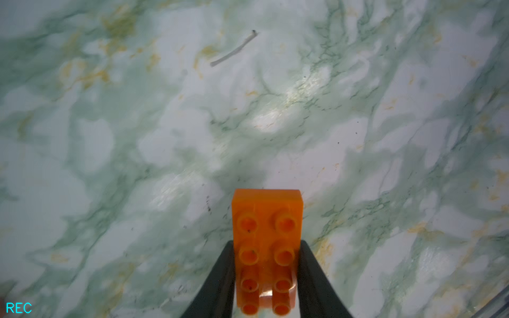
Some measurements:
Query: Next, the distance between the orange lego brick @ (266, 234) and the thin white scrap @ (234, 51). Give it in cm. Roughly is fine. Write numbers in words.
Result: twelve centimetres
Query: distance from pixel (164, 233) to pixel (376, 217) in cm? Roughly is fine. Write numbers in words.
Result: nineteen centimetres
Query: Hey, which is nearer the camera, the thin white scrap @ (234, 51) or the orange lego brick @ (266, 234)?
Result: the orange lego brick
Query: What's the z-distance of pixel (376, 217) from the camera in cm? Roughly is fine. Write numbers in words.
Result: seventeen centimetres
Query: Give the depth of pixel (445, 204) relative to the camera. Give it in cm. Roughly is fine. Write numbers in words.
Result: eighteen centimetres
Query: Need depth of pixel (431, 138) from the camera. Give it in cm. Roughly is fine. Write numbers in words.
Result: sixteen centimetres
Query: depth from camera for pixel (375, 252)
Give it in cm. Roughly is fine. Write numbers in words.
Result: seventeen centimetres
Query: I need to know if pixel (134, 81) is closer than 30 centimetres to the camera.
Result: yep
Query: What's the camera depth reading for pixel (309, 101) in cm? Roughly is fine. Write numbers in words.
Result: fourteen centimetres
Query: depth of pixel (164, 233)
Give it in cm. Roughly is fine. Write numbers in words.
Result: fourteen centimetres
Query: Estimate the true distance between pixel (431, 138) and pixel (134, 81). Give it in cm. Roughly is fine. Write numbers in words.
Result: twenty-five centimetres
